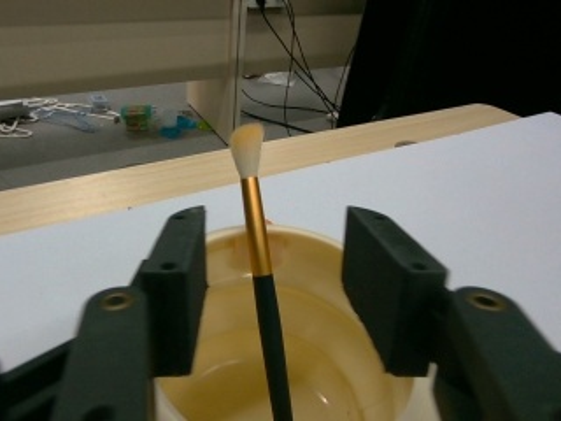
I'm trying to figure out if the make-up brush located at (260, 264) or point (113, 58) is closer to the camera. Which? The make-up brush located at (260, 264), I think.
I'm trying to figure out if point (340, 49) or point (453, 386) is closer to the camera. Which? Point (453, 386), I think.
I'm trying to figure out if point (37, 176) or point (472, 155) is closer to the camera. Which? Point (472, 155), I think.
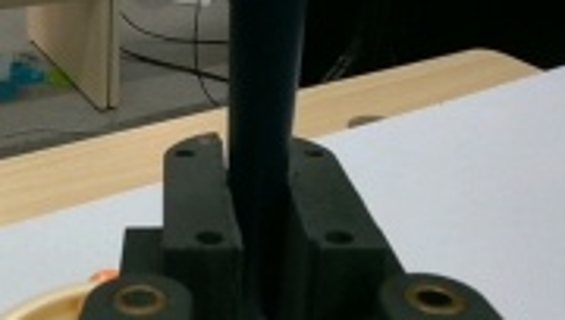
I'm trying to figure out if point (80, 133) or point (142, 29) is closer to the camera. Which? Point (80, 133), I think.
I'm trying to figure out if point (120, 111) or point (535, 186) is closer to the camera. Which? Point (535, 186), I think.
I'm trying to figure out if point (202, 76) or point (51, 130) is closer to the camera. Which? Point (51, 130), I think.
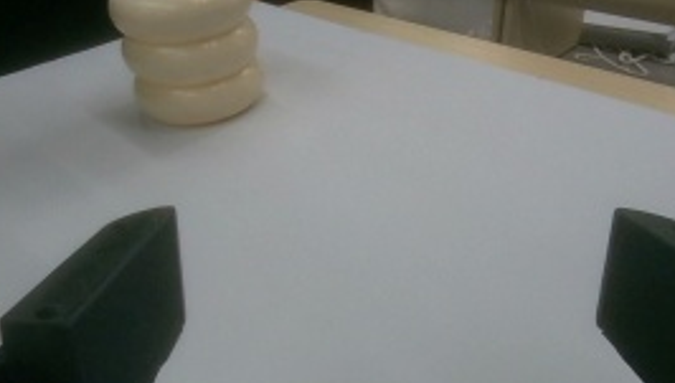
I'm trying to figure out if the holder located at (186, 46) or point (353, 6) is closer to the camera. Which? The holder located at (186, 46), I think.
I'm trying to figure out if point (262, 249) or point (199, 6) is closer to the camera. Which? Point (262, 249), I think.
I'm trying to figure out if point (318, 366) or point (183, 133) is closer to the camera. Which? Point (318, 366), I think.
